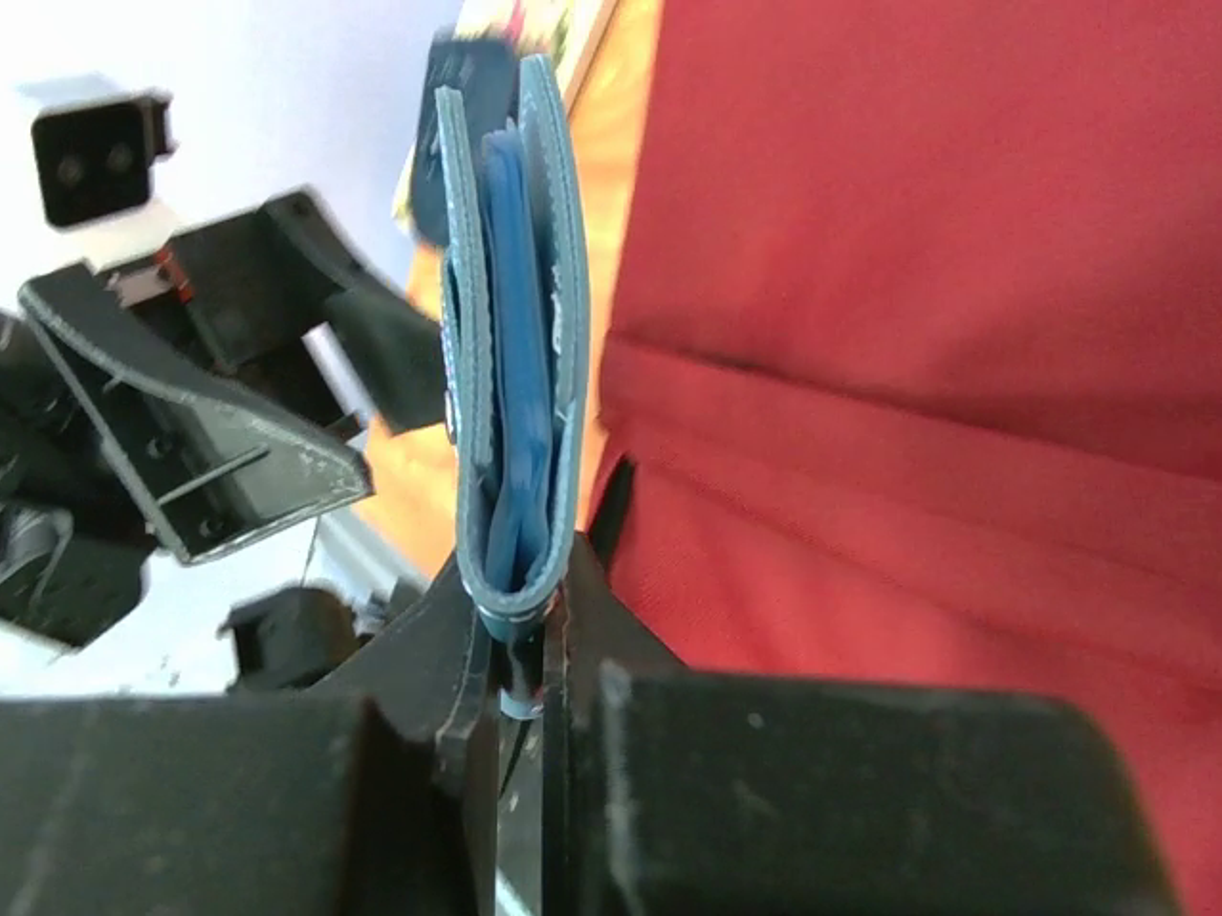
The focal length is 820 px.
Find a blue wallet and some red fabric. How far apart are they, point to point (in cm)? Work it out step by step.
Blue wallet: at (513, 257), depth ≈ 9.9 cm
Red fabric: at (970, 368), depth ≈ 21.8 cm
Offset across the image ≈ 12.1 cm
Depth offset = 21.8 − 9.9 = 11.9 cm
Distance = √(offset across the image² + depth offset²) = √(12.1² + 11.9²) = 17.0 cm
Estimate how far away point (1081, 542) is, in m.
0.197
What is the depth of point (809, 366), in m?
0.257
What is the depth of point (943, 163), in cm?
22.3
